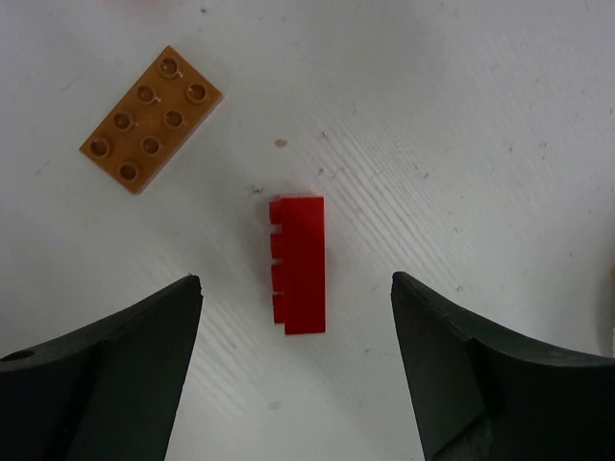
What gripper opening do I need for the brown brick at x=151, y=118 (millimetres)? Roughly 33 mm.
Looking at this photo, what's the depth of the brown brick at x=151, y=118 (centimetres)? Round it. Roughly 17 cm.
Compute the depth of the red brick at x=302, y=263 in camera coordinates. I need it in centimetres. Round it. Roughly 17 cm.
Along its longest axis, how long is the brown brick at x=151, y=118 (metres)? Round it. Roughly 0.06 m.
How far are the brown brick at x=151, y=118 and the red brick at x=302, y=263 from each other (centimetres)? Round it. Roughly 9 cm.
